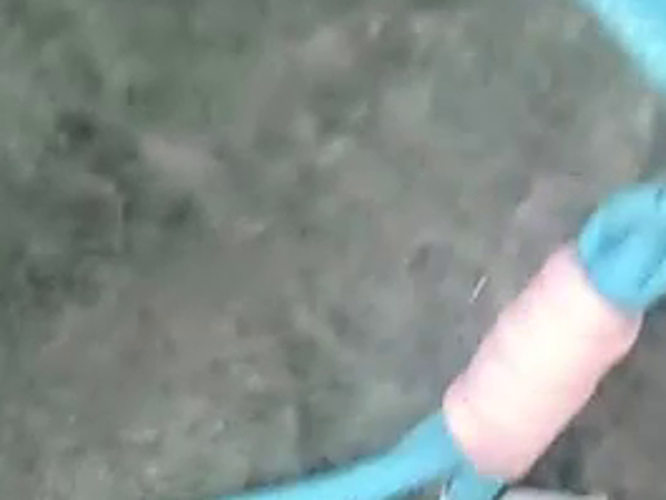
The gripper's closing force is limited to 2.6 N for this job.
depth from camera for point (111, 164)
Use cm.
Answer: about 17.2 cm
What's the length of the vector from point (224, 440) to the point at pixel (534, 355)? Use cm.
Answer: about 5.1 cm
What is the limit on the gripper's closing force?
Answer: The closing force is limited to 2.6 N.
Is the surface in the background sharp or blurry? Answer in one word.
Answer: Blurry
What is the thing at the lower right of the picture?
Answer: A pink wrap around blue cord
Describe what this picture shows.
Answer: A blue cord-like item with a pink wrapped section lies against a blurry, mottled grey-green and brown surface.
